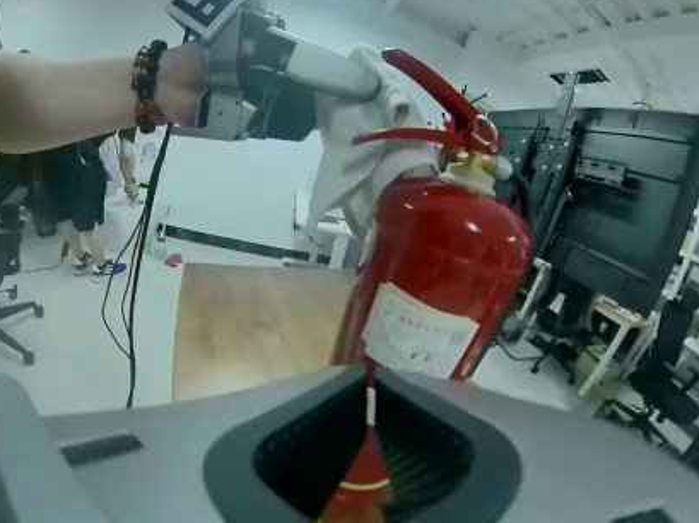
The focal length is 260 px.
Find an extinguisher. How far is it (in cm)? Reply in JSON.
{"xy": [446, 252], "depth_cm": 15.3}
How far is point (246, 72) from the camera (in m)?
0.177
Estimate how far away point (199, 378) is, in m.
0.351
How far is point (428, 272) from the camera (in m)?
0.158
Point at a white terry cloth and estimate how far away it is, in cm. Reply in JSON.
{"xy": [351, 176], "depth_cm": 20.6}
